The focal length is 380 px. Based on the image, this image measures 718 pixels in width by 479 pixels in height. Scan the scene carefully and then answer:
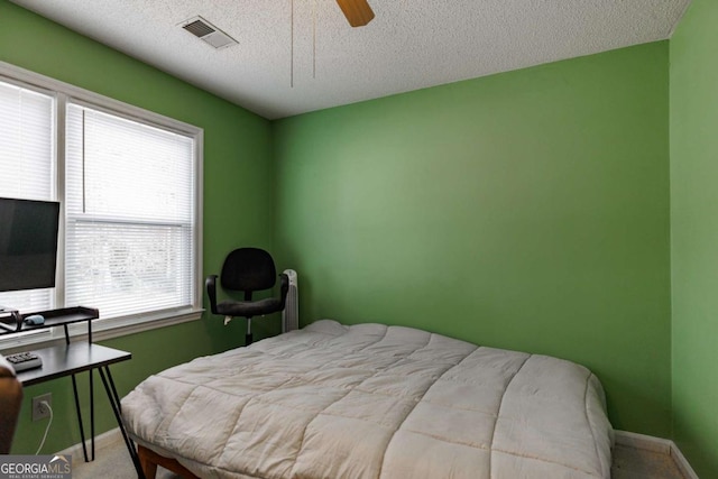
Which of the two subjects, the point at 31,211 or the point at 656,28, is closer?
the point at 31,211

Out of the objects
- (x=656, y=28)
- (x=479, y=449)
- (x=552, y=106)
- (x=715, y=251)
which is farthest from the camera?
(x=552, y=106)

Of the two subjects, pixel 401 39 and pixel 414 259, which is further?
pixel 414 259

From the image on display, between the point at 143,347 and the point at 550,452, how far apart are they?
261 cm

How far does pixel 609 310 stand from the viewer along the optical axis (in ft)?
8.39

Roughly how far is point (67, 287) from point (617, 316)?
3.54 meters

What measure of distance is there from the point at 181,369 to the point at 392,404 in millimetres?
1259

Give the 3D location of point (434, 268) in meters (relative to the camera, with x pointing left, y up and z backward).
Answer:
(-0.63, -0.24, -3.15)

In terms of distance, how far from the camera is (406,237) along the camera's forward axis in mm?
3275

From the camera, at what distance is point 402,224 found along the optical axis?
10.8 feet

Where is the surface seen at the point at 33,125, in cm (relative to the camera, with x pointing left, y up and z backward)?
(187, 66, -216)

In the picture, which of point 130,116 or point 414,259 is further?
point 414,259

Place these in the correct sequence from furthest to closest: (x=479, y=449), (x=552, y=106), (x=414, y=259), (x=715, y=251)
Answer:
(x=414, y=259) → (x=552, y=106) → (x=715, y=251) → (x=479, y=449)

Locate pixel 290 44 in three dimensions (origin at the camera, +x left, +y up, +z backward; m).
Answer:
(0.46, 1.30, -2.50)

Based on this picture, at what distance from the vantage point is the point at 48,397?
7.15ft

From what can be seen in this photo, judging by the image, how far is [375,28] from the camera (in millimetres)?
2318

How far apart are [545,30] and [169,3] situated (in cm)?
223

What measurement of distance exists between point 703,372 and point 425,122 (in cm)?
242

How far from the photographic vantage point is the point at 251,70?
2.86 m

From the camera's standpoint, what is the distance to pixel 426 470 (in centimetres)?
133

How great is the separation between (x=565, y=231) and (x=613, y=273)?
15.7 inches

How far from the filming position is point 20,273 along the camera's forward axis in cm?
183

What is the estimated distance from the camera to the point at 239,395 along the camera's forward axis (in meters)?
1.88
